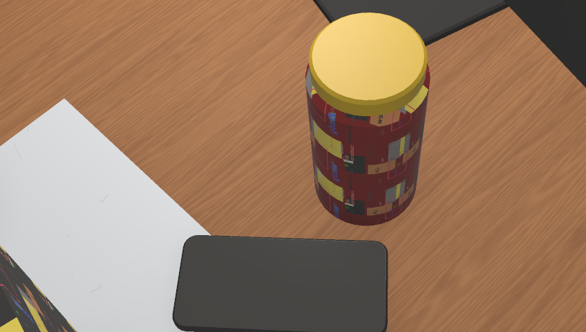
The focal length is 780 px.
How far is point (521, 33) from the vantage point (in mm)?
654

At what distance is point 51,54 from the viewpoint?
0.68 meters

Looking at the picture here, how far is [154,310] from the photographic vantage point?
54.6 cm

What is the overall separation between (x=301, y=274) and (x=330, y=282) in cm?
2.1

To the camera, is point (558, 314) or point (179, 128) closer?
point (558, 314)

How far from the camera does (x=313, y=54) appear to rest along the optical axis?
46.3cm

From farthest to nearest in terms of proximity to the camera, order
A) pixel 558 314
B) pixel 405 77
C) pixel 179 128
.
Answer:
1. pixel 179 128
2. pixel 558 314
3. pixel 405 77

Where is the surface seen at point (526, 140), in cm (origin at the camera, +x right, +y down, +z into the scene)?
(17.8, -1.9, 59.9)

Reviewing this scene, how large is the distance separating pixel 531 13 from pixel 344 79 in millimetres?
165

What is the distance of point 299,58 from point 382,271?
0.681 ft

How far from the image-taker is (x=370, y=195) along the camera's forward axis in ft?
1.73

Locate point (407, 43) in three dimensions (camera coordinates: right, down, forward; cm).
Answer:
(6.7, -7.2, 46.2)

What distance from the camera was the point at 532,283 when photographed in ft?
1.77

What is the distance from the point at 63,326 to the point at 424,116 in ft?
0.81

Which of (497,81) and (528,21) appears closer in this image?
(528,21)

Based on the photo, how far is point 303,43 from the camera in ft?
2.18

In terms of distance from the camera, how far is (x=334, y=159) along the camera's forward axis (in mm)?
500

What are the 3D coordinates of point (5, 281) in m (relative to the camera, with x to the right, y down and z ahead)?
(-0.121, 0.049, 0.332)

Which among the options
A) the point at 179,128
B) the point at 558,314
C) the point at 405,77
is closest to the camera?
the point at 405,77

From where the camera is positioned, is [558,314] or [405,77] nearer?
[405,77]

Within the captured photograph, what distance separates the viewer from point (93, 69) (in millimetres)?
666

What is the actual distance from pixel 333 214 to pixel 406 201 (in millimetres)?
53
